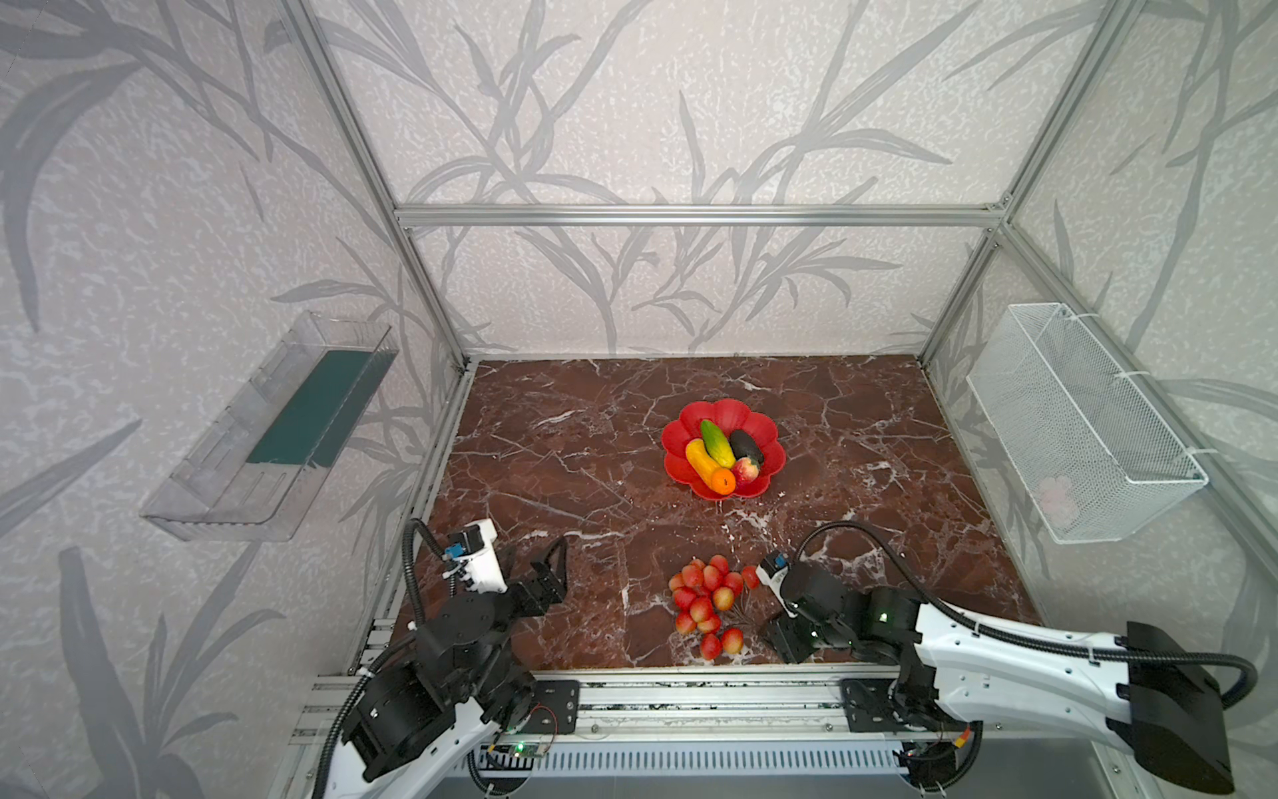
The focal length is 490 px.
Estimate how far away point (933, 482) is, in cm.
101.8
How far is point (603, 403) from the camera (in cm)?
115.0
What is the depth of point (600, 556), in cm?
91.0
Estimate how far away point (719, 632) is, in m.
0.815
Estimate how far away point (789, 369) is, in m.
1.225
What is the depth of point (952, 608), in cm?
55.3
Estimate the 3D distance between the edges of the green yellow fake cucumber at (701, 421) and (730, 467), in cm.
11.7
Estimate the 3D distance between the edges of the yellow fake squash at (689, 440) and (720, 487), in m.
0.132
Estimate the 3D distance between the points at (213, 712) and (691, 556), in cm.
68.6
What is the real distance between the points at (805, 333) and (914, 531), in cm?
53.0
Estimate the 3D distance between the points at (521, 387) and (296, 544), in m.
0.543
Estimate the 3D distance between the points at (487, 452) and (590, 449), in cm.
21.9
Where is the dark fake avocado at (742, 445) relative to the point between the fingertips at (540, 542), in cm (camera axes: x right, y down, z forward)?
33.8, -11.4, 30.9
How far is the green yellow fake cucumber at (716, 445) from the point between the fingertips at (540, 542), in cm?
43.6
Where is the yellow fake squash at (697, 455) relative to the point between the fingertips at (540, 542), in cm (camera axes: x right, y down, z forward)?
24.5, -9.5, 29.7
